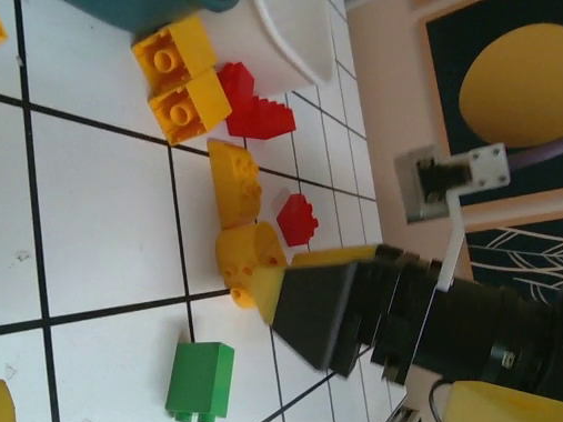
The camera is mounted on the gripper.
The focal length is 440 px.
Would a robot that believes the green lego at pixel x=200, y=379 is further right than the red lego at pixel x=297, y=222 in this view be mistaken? yes
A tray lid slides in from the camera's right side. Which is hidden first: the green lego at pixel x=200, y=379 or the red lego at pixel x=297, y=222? the red lego
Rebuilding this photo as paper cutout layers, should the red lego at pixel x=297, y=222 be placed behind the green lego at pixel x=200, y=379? yes
